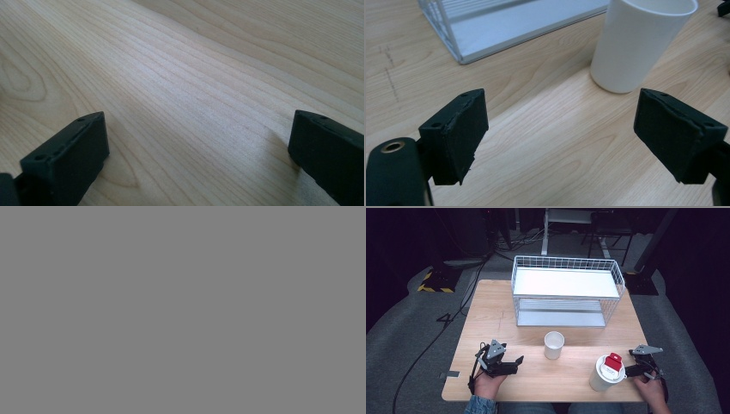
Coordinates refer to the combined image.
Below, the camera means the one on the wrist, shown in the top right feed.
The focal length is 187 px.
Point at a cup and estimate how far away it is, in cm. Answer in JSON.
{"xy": [640, 42], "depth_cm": 16.9}
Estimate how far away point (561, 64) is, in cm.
25.5
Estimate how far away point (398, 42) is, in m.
0.255
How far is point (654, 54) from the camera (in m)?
0.178
